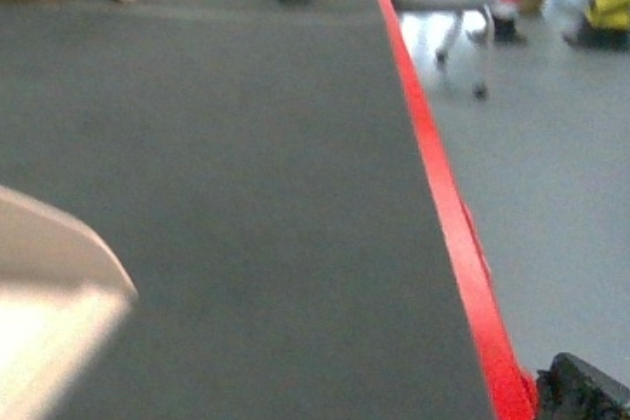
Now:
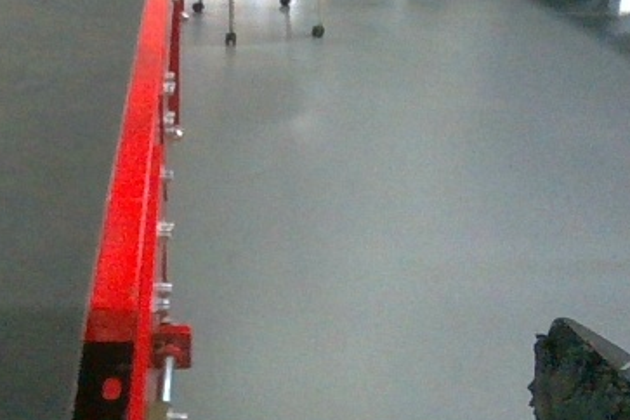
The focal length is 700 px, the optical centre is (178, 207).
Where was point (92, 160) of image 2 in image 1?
[459, 388]
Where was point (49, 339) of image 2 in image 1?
out of view
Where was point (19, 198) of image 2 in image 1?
out of view
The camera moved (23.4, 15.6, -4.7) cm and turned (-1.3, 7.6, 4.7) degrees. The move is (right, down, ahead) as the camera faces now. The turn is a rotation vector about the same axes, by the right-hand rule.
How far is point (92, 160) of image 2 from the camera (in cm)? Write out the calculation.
In image 1: (459, 388)
Lens distortion: small
With the camera's turn undone = (459, 388) rotated by (1.3, -7.6, -4.7) degrees = (367, 345)
Disparity in x = 367 − 92 = 275 px
Pixels from centre = 367 − 178 = 189 px
Depth = (focal length × move right − pixels from centre × move ahead) ÷ disparity = (700 × 23.4 − 189 × (-4.7)) ÷ 275 = (16380 − (-888.3)) ÷ 275 = 17268.3 ÷ 275 = 62.8 cm
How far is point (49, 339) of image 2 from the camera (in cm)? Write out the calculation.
In image 1: out of view, so can't triangulate
Depth by eye ≈ 42.2 cm
